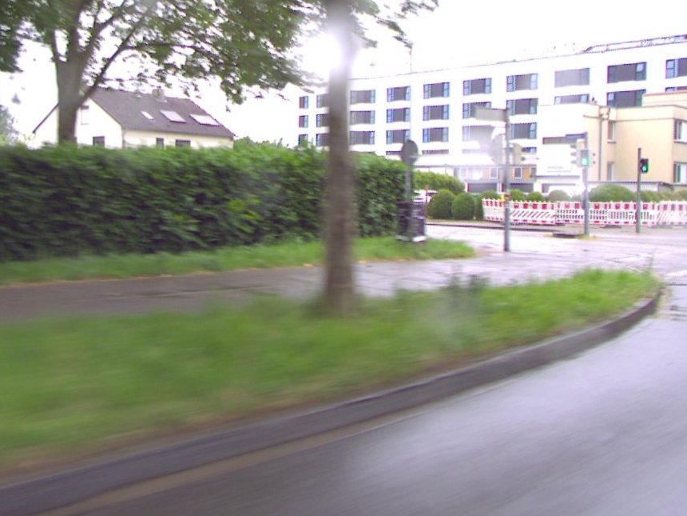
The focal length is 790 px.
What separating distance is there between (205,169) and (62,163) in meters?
3.52

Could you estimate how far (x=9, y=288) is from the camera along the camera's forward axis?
10634mm

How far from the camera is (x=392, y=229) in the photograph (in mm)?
23253

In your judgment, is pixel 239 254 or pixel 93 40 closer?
pixel 239 254

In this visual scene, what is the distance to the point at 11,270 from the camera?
39.1 feet

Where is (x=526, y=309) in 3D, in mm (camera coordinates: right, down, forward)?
(1983, 529, 9450)

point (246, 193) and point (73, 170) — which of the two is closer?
point (73, 170)

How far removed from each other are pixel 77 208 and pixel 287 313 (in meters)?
9.40

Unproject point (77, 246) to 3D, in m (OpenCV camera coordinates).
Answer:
(-5.39, -0.20, 15.47)

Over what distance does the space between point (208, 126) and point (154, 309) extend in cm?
6621

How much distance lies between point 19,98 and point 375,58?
639 cm

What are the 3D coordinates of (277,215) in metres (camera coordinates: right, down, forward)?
(-1.65, -1.00, 19.42)

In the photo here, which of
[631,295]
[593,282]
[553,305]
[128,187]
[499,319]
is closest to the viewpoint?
[499,319]

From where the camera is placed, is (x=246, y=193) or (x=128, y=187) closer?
(x=128, y=187)

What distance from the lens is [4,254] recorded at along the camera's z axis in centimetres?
1444

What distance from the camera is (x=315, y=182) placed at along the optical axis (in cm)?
2018

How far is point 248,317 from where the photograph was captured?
7.93m

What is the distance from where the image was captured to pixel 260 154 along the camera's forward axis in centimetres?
1920

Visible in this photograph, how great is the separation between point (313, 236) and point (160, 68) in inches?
350

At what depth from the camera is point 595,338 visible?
30.5 feet

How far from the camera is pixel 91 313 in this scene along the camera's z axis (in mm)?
8904

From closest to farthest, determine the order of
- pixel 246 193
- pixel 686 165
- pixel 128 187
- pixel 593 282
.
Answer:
pixel 593 282 < pixel 128 187 < pixel 246 193 < pixel 686 165

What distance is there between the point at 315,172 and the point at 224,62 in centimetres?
647
